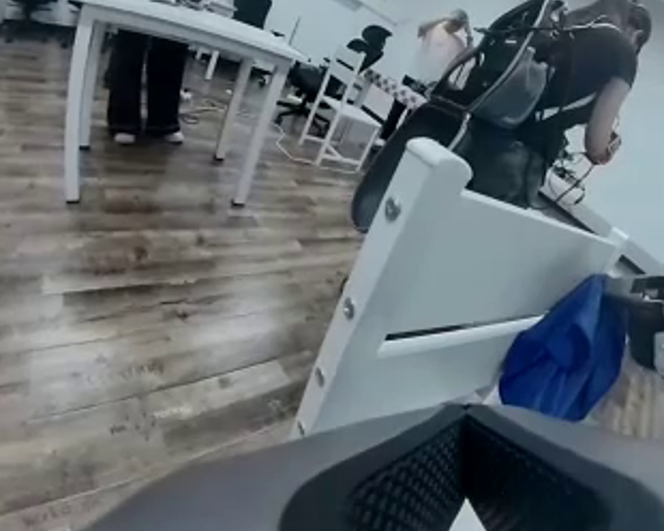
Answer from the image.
How far does the cloth at 564,350 sit from point 635,90 in feet? Roughly is fine. Leave out the unit.
Answer: 11
Please verify whether the lens is less than 7 feet from point 247,11.
Answer: no
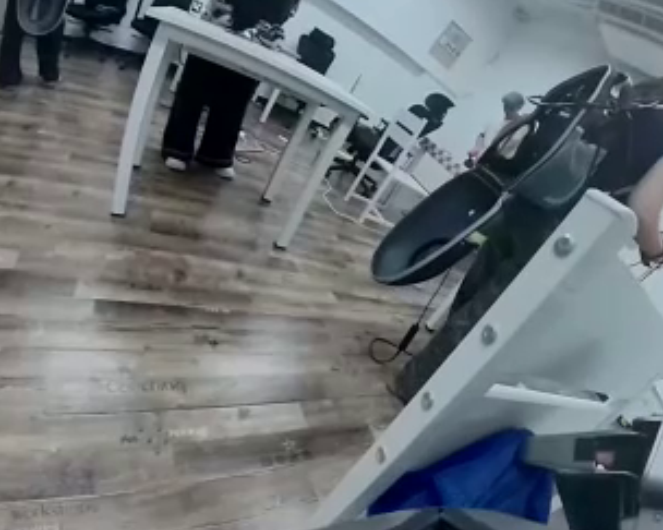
How far does point 278,190 sit from point 360,251 in feet? Roughly is fine. Leave out the unit.
Answer: 2
Please verify whether the lens is less than 4 feet from point 404,123.
Answer: no
